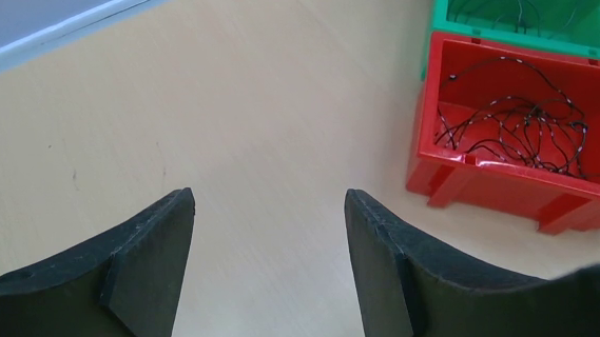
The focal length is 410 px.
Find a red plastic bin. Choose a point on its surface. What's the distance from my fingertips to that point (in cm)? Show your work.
Where the fingertips would meet: pixel (268, 196), depth: about 14.9 cm
Red plastic bin: pixel (563, 202), depth: about 29.1 cm
Forward = object depth - fingertip depth = 29.1 - 14.9 = 14.2 cm
Right of the fingertips: about 20.4 cm
Down from the fingertips: about 2.0 cm
Distance = sqrt(forward^2 + right^2 + down^2) = sqrt(14.2^2 + 20.4^2 + 2.0^2) = 24.9 cm
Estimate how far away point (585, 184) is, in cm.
26.7
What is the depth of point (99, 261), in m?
0.08
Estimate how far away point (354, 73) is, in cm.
41.2
